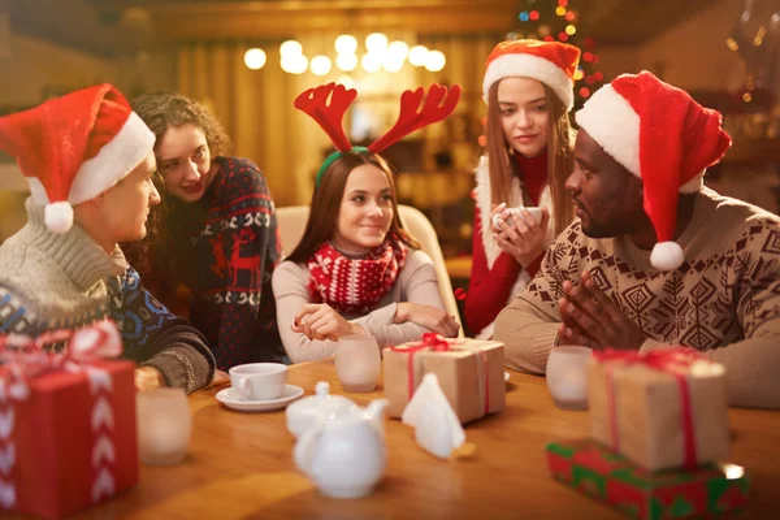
The distance between the lens and the white teapot is 1.37 m.
From the viewpoint of this photo, the knitted scarf at (355,276) is 2.41 m away.
The 3D distance between the knitted scarf at (355,276) and the red santa hat at (655,147) comes to 0.80 m.
The red santa hat at (655,147) appears at a camera distance of 1.81 m.
From the lens, the reindeer antler headband is about 2.36 m away.
Relative to the camera, the point at (69,398) sits at a depth of 1.32 m.
The estimated depth of the point at (358,177) from the camera is 2.42 m.
